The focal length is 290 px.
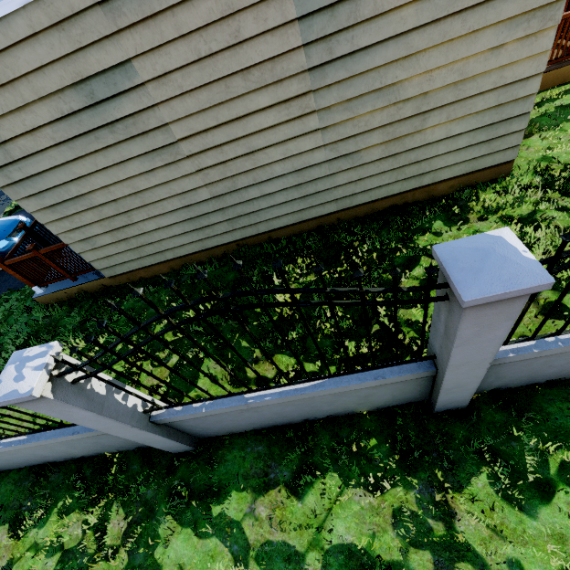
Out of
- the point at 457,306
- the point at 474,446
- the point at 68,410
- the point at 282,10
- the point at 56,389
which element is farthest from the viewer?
the point at 282,10

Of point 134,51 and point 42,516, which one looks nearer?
point 134,51

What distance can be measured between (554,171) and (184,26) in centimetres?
582

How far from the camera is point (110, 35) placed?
3.34 meters

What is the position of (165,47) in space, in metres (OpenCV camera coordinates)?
(-1.40, -2.78, 3.45)

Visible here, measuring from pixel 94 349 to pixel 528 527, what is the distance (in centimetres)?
654

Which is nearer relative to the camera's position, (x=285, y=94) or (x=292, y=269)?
(x=285, y=94)

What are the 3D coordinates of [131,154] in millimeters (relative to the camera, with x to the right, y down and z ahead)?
(-2260, -1925, 4354)

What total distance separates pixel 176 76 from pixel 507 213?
17.0 ft

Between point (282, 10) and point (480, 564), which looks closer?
point (480, 564)

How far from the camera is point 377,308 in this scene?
4.28 m

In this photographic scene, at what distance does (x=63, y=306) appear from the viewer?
6.66 meters

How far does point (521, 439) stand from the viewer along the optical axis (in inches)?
114

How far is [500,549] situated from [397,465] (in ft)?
3.14

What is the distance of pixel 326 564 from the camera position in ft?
9.13

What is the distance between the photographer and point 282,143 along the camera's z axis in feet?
14.4

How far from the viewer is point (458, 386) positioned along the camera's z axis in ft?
8.74

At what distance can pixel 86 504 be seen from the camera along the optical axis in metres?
3.82

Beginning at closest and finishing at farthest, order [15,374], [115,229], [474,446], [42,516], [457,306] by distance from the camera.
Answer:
[457,306]
[15,374]
[474,446]
[42,516]
[115,229]

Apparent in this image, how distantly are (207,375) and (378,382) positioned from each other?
156 centimetres

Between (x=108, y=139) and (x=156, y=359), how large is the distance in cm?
360

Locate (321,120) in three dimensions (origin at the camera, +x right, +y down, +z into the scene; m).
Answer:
(0.53, -2.34, 4.15)

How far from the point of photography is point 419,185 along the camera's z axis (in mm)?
5060
